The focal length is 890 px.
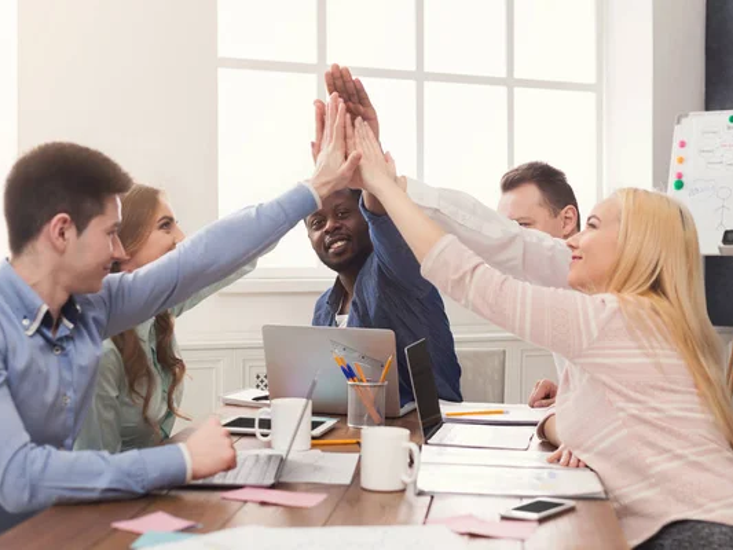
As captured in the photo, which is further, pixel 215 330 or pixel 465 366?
pixel 215 330

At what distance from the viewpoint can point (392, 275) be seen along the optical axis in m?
2.51

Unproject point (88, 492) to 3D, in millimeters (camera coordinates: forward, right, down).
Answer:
(1353, -423, 332)

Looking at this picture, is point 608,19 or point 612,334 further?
point 608,19

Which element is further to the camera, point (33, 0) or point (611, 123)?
point (611, 123)

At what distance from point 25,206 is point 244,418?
2.62 ft

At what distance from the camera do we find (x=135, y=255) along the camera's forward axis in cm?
237

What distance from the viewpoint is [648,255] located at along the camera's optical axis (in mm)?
1674

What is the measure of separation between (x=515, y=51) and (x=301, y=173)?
1447 millimetres

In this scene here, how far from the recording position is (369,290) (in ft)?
8.45

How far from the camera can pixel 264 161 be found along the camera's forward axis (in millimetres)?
4628

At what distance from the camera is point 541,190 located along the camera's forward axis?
2763mm

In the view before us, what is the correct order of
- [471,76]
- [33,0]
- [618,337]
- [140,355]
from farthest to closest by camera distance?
[471,76] → [33,0] → [140,355] → [618,337]

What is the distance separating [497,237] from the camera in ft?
7.27

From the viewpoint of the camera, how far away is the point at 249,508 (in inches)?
53.1

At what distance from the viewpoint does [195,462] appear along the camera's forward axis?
1.42 metres

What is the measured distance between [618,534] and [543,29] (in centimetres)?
432

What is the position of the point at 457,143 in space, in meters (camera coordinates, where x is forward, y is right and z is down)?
(4.99, 0.51, -0.73)

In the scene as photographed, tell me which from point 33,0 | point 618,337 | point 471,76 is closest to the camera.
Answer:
point 618,337

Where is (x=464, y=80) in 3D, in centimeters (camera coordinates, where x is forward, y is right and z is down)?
(497, 54, -108)

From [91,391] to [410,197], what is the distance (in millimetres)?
882

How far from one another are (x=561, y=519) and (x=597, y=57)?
4.35m

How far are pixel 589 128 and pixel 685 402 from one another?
389 cm
